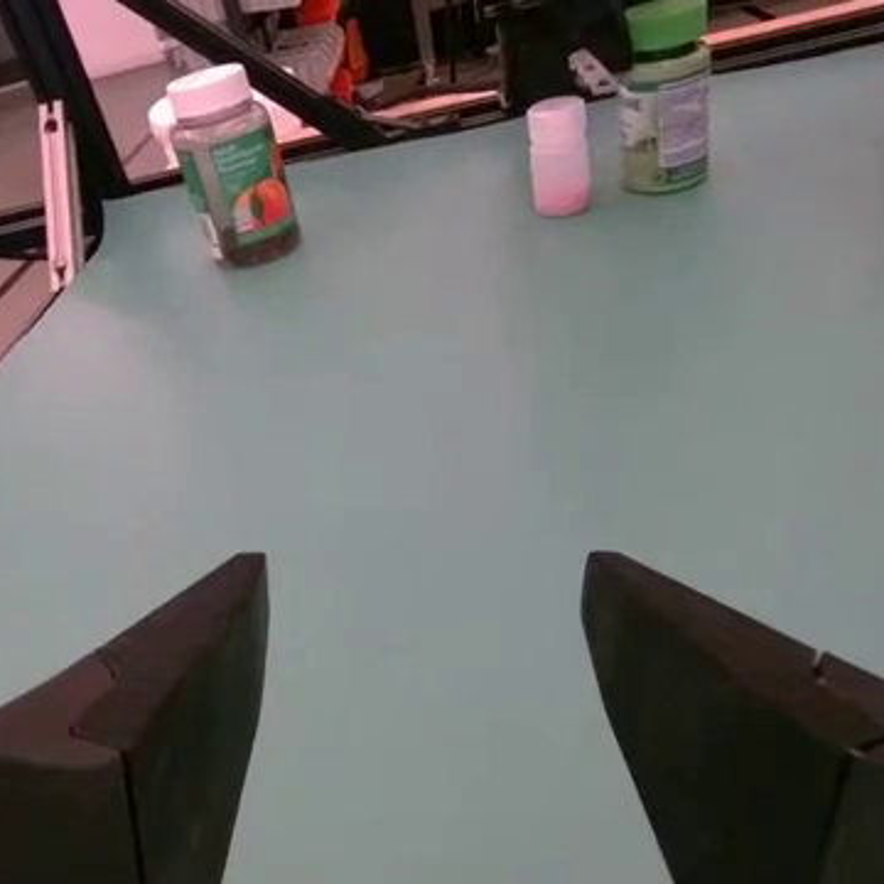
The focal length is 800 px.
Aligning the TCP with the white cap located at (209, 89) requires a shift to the left.
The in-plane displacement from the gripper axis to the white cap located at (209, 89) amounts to 94 mm to the left and 89 mm up.
